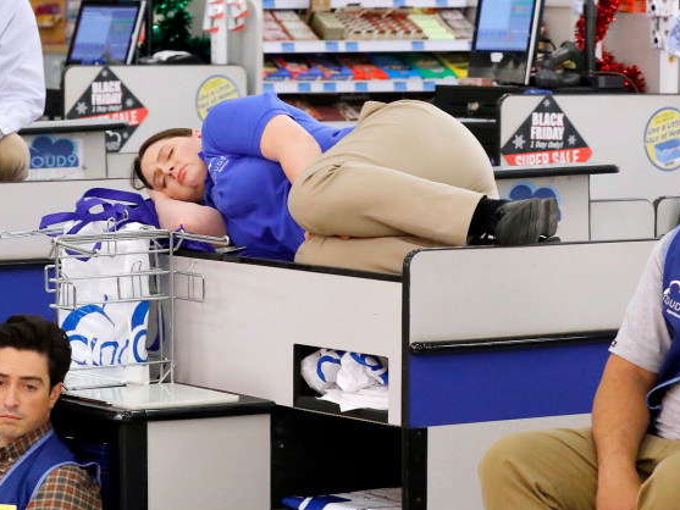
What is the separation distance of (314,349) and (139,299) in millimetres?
452

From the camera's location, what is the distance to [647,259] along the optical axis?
6141 mm

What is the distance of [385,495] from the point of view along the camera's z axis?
20.8 feet

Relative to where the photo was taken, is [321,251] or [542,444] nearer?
[542,444]

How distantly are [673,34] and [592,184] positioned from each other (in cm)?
108

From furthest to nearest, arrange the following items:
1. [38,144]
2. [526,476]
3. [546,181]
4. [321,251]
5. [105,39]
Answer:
[105,39] > [38,144] > [546,181] > [321,251] > [526,476]

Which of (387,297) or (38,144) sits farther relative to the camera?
(38,144)

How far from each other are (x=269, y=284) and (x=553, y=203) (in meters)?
0.64

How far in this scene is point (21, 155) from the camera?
29.5ft

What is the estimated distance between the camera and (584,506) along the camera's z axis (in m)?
5.42

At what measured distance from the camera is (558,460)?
542cm

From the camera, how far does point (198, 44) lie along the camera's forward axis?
54.7 ft

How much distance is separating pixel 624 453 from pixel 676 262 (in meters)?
0.35

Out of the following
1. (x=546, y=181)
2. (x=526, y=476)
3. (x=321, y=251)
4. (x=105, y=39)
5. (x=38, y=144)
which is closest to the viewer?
(x=526, y=476)

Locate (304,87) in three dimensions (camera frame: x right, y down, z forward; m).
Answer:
(-0.18, -0.86, 16.20)

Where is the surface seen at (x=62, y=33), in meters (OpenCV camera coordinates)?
(-2.29, -1.83, 26.23)

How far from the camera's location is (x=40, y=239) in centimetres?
856

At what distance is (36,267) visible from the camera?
8467 mm

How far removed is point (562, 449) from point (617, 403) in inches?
4.9

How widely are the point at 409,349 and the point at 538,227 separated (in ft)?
1.39

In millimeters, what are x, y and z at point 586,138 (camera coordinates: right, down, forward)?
(951, -450, 12213)

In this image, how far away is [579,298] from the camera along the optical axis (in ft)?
20.4

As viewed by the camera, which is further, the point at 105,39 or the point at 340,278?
the point at 105,39
